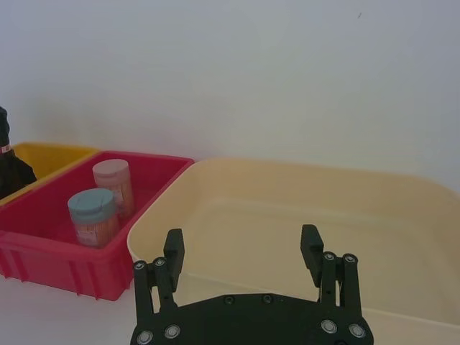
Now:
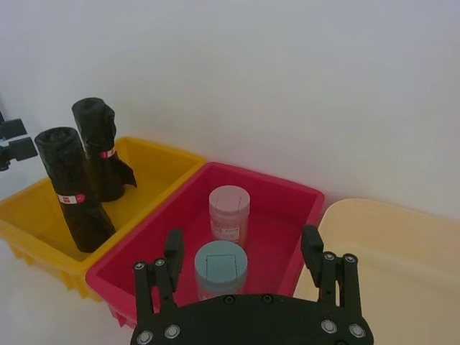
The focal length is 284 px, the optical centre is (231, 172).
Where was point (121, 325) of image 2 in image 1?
[8, 275]
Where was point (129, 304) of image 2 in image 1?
[7, 236]
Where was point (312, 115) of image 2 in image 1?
[173, 98]
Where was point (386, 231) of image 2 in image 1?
[241, 181]
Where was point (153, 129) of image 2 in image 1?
[51, 131]
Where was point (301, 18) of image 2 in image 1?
[149, 26]
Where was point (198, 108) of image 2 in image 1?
[87, 106]
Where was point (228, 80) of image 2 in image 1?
[107, 78]
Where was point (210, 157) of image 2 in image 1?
[104, 148]
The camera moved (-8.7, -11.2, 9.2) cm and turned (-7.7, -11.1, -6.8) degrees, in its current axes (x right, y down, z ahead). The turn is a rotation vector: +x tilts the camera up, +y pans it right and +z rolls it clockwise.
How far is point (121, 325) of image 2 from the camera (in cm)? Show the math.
Same point in image 1: (8, 275)
Lens distortion: small
Corrected for the turn = (8, 275) rotated by (7.7, 11.1, 6.8) degrees = (84, 204)
Shift in y = 204 - 325 = -121 px
Pixels from centre = 204 - 172 = 32 px
Depth = (focal length × move down - pixels from centre × move ahead) / shift = (284 × (-11.2) - 32 × 9.2) / (-121) = (-3180.8 - 294.4) / (-121) = -3475.2 / (-121) = 28.7 cm
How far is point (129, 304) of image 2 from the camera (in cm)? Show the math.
Same point in image 1: (7, 236)
Lens distortion: small
Corrected for the turn = (7, 236) rotated by (7.7, 11.1, 6.8) degrees = (85, 171)
Shift in y = 171 - 304 = -133 px
Pixels from centre = 171 - 172 = -1 px
Depth = (focal length × move down - pixels from centre × move ahead) / shift = (284 × (-11.2) - (-1) × 9.2) / (-133) = (-3180.8 - (-9.2)) / (-133) = -3171.6 / (-133) = 23.8 cm
